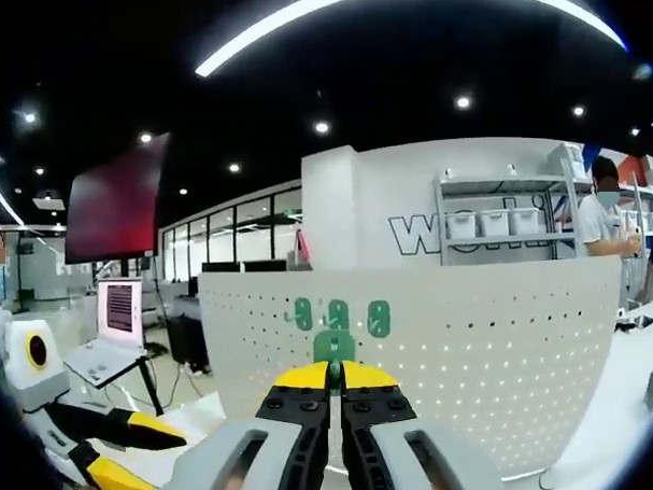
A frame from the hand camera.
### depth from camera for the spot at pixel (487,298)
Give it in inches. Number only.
7.5

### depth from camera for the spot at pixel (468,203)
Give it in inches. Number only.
86.6

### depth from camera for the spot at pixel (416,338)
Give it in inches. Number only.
8.8

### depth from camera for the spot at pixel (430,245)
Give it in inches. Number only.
94.7

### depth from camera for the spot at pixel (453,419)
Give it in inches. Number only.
7.4

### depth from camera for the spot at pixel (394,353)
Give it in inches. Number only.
9.2

